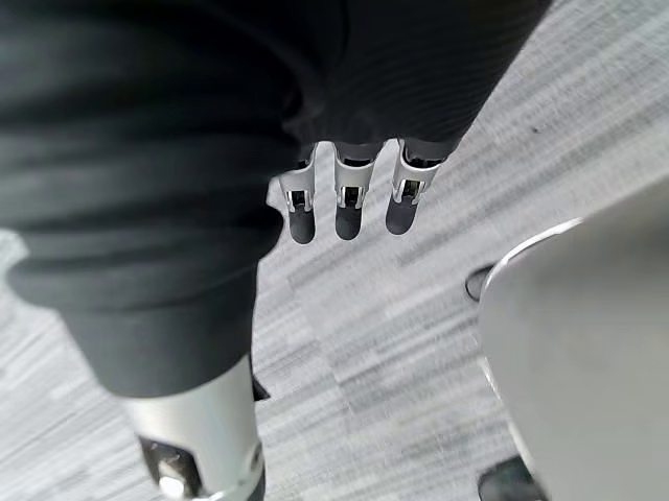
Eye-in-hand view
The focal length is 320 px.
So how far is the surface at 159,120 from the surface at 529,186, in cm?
59.7 centimetres
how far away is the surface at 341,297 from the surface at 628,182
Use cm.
49.1 centimetres
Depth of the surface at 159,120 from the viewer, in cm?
4.0 centimetres
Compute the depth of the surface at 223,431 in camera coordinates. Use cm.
6.8 centimetres
